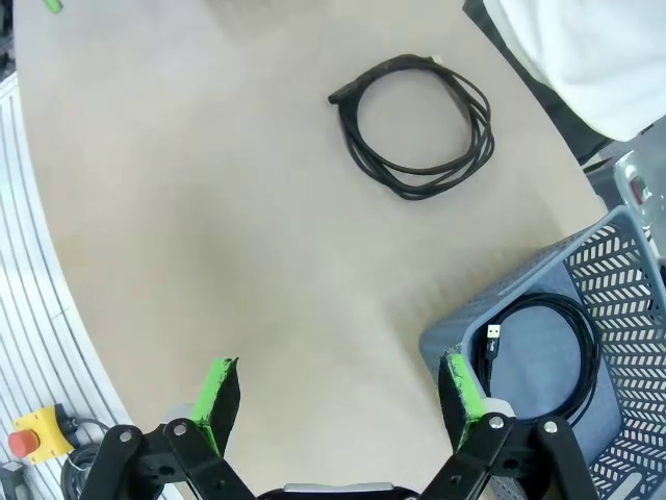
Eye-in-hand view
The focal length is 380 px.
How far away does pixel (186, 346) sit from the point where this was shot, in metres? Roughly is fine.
0.33 m or so.
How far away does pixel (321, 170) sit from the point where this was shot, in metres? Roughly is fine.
0.37 m or so.
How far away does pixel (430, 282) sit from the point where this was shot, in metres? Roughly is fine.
0.36 m or so.
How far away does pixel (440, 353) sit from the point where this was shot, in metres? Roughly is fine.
0.29 m or so.
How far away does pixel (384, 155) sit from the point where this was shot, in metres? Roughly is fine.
0.38 m or so.
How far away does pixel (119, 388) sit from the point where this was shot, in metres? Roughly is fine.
0.32 m or so.
